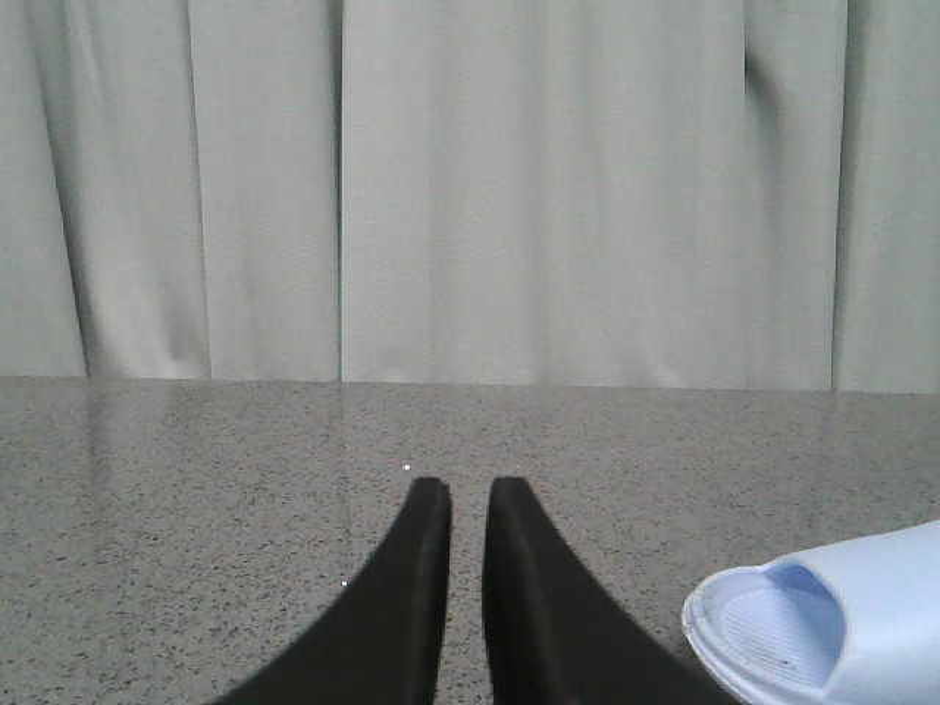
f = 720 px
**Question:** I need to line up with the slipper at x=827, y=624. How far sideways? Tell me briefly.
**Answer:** I'd say 5.2 inches to the right.

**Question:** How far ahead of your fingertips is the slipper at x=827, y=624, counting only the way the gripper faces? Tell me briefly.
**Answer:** Around 4.4 inches forward.

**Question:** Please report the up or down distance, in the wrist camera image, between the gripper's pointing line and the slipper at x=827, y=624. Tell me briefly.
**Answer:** That's 4.9 inches down, gripper frame.

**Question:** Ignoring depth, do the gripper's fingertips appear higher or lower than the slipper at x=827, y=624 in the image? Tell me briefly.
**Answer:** In the image, the gripper's fingertips appear higher than the slipper at x=827, y=624.

